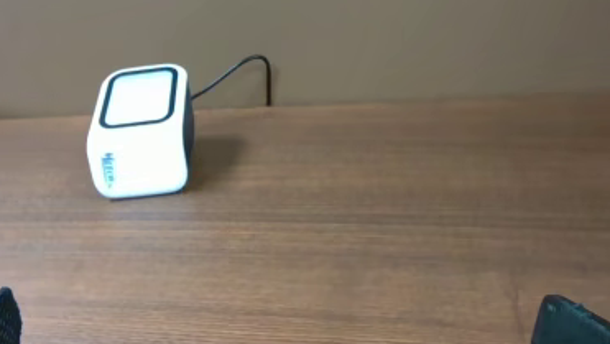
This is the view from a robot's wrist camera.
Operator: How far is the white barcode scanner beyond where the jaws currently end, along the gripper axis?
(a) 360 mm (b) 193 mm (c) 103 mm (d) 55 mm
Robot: a
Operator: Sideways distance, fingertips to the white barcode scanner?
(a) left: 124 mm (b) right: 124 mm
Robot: a
